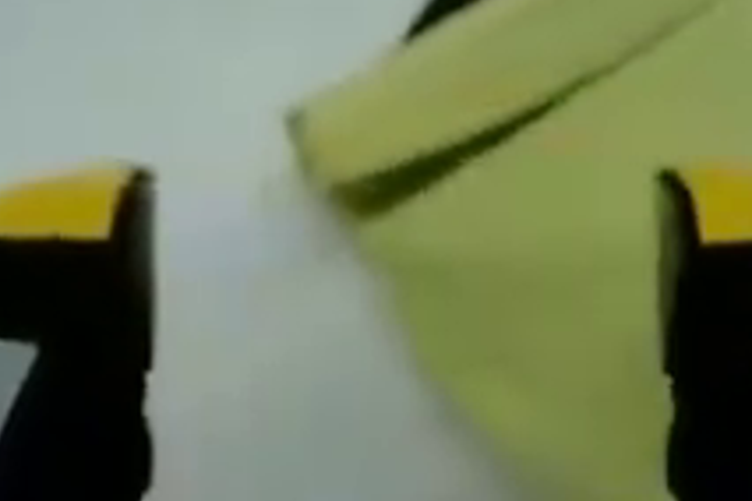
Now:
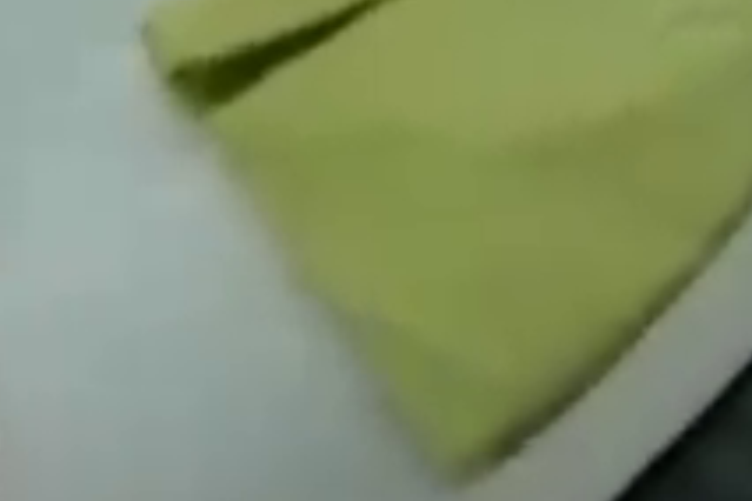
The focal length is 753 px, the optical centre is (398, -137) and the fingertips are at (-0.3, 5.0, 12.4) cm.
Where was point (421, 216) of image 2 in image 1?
[605, 356]
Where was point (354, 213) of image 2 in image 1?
[531, 351]
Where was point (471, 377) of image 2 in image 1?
out of view
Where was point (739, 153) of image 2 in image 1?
out of view
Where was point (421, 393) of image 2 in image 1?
out of view
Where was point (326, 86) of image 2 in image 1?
[510, 200]
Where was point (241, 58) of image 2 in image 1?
[410, 160]
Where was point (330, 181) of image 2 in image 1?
[506, 314]
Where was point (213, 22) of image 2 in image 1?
[384, 123]
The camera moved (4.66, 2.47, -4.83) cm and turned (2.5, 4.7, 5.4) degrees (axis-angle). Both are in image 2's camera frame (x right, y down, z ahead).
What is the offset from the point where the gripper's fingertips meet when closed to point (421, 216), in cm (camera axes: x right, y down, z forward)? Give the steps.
In image 1: (605, 356)
Lens distortion: too large to triangulate
Depth ~ 21.0 cm
Right of the camera ~ 0.7 cm
Down from the camera ~ 10.7 cm
From the fingertips = (right, down, depth) - fingertips = (0.7, 10.7, 21.0) - (-0.3, 5.0, 12.4) = (1.0, 5.7, 8.6) cm
Would the fingertips close on that exact spot? no
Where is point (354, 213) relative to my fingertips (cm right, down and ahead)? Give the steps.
In image 1: (531, 351)
Lens distortion: too large to triangulate
Depth ~ 21.1 cm
Right of the camera ~ -1.3 cm
Down from the camera ~ 10.6 cm
From the fingertips = (right, down, depth) - fingertips = (-1.3, 10.6, 21.1) - (-0.3, 5.0, 12.4) = (-1.0, 5.6, 8.7) cm
Would the fingertips close on that exact spot? no
